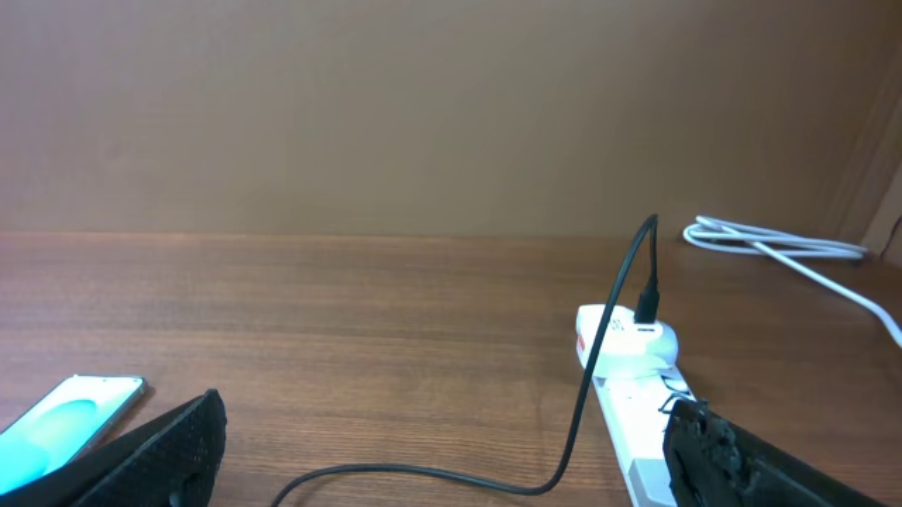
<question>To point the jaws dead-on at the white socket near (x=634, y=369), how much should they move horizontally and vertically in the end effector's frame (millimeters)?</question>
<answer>137 millimetres to the right, then 146 millimetres down.</answer>
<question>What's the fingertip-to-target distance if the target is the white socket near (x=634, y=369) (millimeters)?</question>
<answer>Approximately 281 millimetres.</answer>
